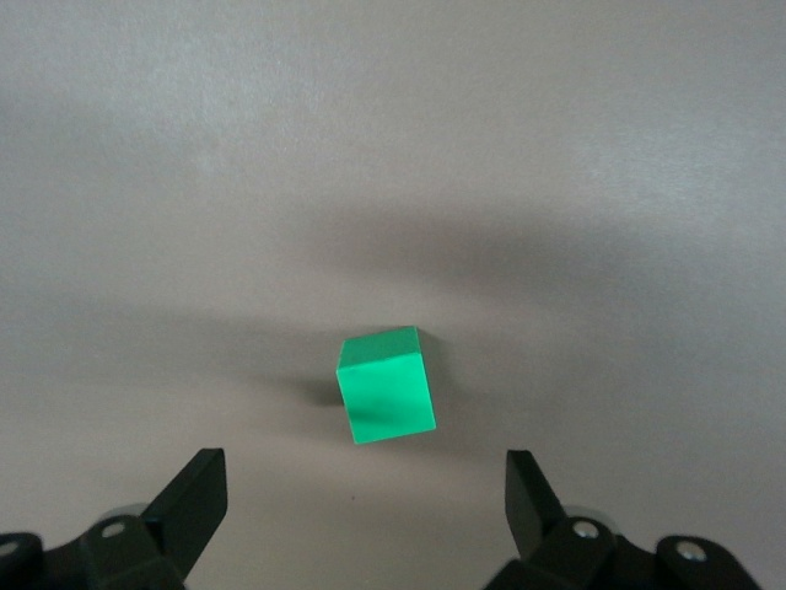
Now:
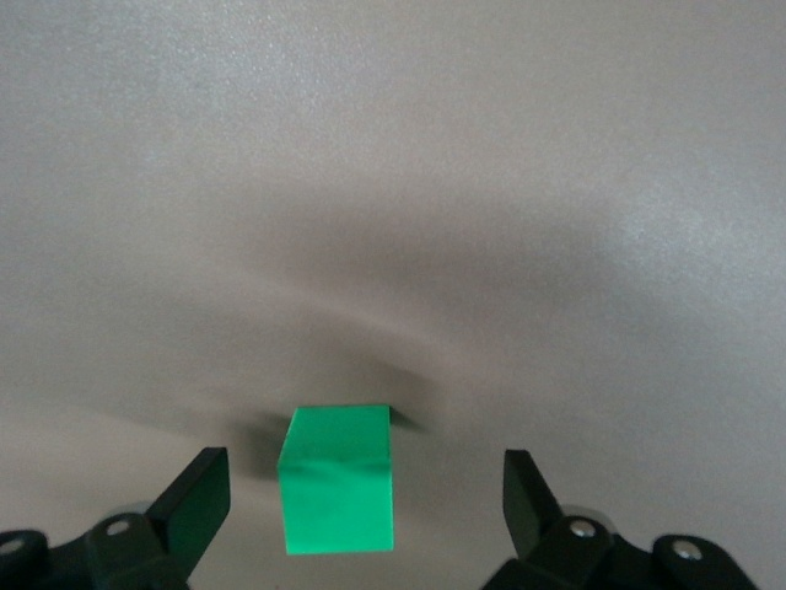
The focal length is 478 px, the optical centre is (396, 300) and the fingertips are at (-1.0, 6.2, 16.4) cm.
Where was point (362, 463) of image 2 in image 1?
[400, 361]
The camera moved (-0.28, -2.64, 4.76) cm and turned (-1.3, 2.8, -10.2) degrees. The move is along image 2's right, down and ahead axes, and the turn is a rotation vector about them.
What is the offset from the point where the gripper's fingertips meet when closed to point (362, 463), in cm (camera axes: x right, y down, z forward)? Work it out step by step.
In image 1: (400, 361)
Lens distortion: small
With the camera's turn undone = (400, 361) rotated by (1.3, -2.8, 10.2) degrees = (367, 348)
Parallax in y = 348 - 463 = -115 px
Pixels from centre = 348 - 300 = 48 px
Depth = (focal length * move down - pixels from centre * move ahead) / parallax = (478 * (-2.64) - 48 * 4.76) / (-115) = (-1261.92 - 228.48) / (-115) = -1490.4 / (-115) = 13.0 cm
Right of the camera = (x - centre x) * depth / focal length = (362 - 396) * 13.0 / 478 = -0.9 cm
Down from the camera = (y - centre y) * depth / focal length = (463 - 300) * 13.0 / 478 = 4.4 cm
From the fingertips = (right, down, depth) - fingertips = (-0.9, 4.4, 13.0) - (-1.0, 6.2, 16.4) = (0.1, -1.8, -3.4) cm
Would the fingertips close on that exact spot? no
